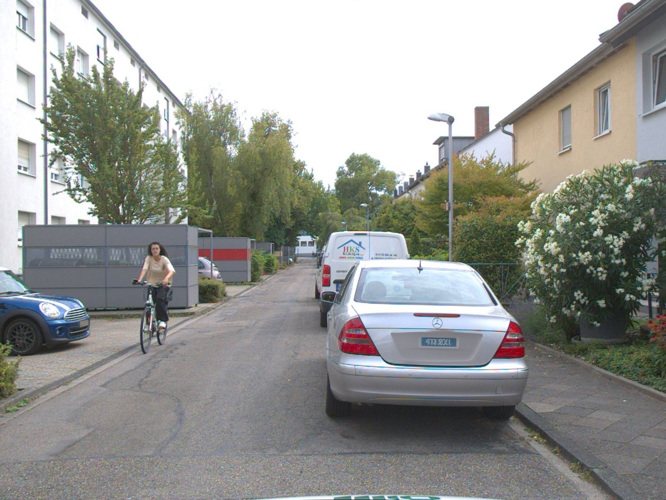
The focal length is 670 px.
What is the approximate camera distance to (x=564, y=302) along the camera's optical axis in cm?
969

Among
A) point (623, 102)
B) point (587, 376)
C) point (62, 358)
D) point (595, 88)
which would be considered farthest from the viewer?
point (595, 88)

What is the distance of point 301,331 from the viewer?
13.3 meters

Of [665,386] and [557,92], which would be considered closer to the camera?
[665,386]

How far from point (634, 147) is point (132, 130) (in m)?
15.8

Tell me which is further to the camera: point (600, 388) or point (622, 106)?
point (622, 106)

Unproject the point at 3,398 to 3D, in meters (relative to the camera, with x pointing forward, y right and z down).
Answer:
(7.14, -3.44, 1.48)

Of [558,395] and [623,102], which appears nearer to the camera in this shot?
[558,395]

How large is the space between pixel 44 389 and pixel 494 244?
1016cm

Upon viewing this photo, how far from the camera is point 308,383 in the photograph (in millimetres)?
8012

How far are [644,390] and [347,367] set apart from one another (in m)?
3.50

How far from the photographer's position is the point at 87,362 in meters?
10.3

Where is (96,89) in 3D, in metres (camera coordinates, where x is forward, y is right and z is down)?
(22.29, -7.76, -5.02)

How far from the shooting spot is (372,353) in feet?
17.9

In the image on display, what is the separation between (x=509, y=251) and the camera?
15.0 meters

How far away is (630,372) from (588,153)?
36.9 ft

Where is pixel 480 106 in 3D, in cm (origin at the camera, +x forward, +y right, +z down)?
(3890, 860, -796)

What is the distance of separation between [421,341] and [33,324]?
8.19 metres

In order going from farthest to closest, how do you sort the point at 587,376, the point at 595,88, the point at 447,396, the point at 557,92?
the point at 557,92
the point at 595,88
the point at 587,376
the point at 447,396

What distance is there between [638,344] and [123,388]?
705 centimetres

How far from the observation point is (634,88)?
15.0 metres

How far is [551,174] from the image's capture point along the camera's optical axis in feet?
67.2

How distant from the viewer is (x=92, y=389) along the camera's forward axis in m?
8.04
